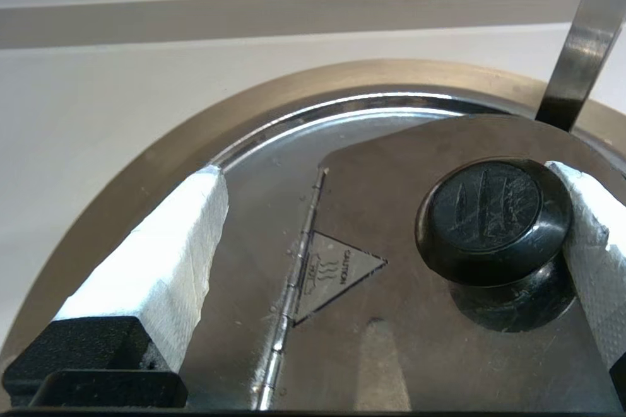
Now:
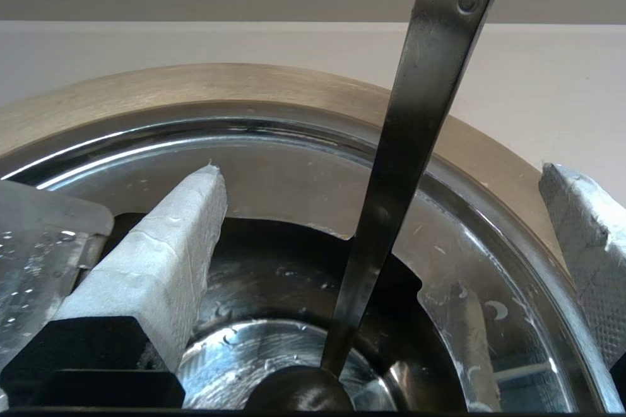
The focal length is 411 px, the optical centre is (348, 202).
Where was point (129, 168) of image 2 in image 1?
[325, 131]
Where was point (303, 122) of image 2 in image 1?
[453, 99]
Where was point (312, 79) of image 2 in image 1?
[456, 67]
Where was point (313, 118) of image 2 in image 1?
[461, 96]
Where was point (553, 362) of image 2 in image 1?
out of view
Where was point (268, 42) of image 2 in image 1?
[415, 42]
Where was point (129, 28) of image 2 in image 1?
[308, 36]
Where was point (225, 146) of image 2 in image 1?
[393, 117]
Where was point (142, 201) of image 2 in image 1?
[337, 153]
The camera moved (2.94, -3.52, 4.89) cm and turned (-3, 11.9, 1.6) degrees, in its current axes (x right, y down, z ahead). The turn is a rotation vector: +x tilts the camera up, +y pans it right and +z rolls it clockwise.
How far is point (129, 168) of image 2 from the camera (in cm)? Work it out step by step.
In image 1: (325, 131)
Lens distortion: small
Without the rotation = (325, 131) rotated by (3, -11.9, -1.6) degrees = (234, 108)
Parallax in x = 234 - 129 = 105 px
Pixels from centre = 234 - 348 = -114 px
Depth = (focal length × move right - pixels from centre × move ahead) / parallax = (411 × 2.94 - (-114) × 4.89) / 105 = (1208.34 - (-557.46)) / 105 = 1765.8 / 105 = 16.8 cm
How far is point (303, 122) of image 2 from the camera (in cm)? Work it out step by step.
In image 1: (453, 99)
Lens distortion: small
Without the rotation = (453, 99) rotated by (3, -11.9, -1.6) degrees = (363, 78)
Parallax in x = 363 - 303 = 60 px
Pixels from centre = 363 - 348 = 15 px
Depth = (focal length × move right - pixels from centre × move ahead) / parallax = (411 × 2.94 - 15 × 4.89) / 60 = (1208.34 - 73.35) / 60 = 1134.99 / 60 = 18.9 cm
